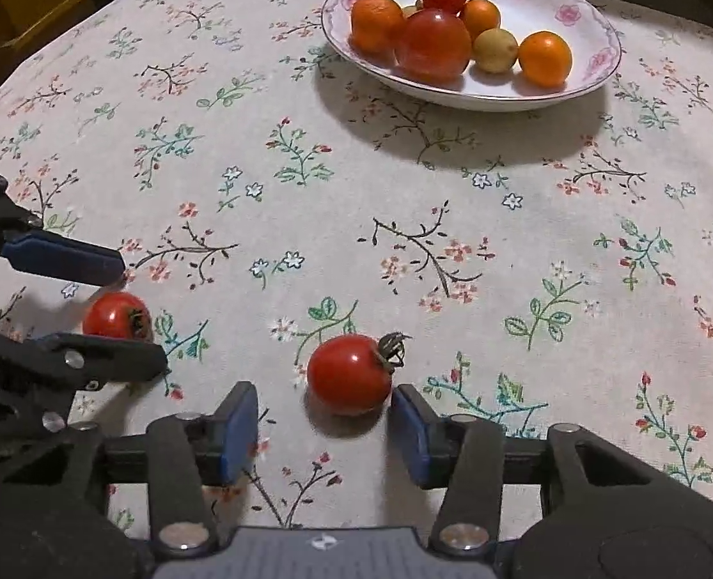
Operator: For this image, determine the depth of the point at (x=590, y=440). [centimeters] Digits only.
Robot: 8.2
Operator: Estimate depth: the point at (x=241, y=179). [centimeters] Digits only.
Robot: 22.5
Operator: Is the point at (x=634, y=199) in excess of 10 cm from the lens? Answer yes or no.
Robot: yes
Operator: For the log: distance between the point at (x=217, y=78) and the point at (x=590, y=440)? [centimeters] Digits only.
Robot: 28.1
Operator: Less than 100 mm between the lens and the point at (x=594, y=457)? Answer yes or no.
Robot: yes
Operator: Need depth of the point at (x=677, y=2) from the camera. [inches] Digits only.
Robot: 10.8
